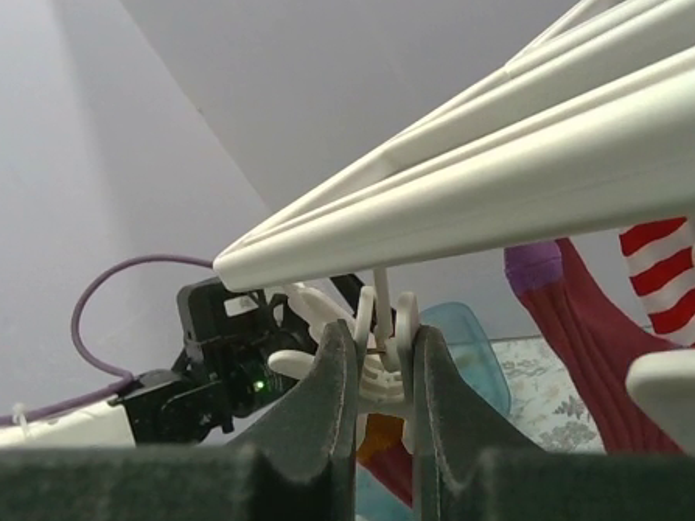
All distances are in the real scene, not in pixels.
Please estimate how far pixel x=447, y=417 lies from pixel x=48, y=150.
=> 887 millimetres
For my depth test, please say which of pixel x=387, y=45 and pixel x=162, y=139 is the farther object.
=> Pixel x=162, y=139
Compute the depth of pixel x=70, y=440 in camera coordinates.
=> 447 millimetres
how far is pixel x=73, y=87 from pixel x=38, y=129 in real life
=> 85 millimetres
Please tell me the depth of pixel x=447, y=417 as seen from the camera.
=> 89 millimetres
For this image, determine the depth of pixel x=38, y=129.
=> 850 millimetres
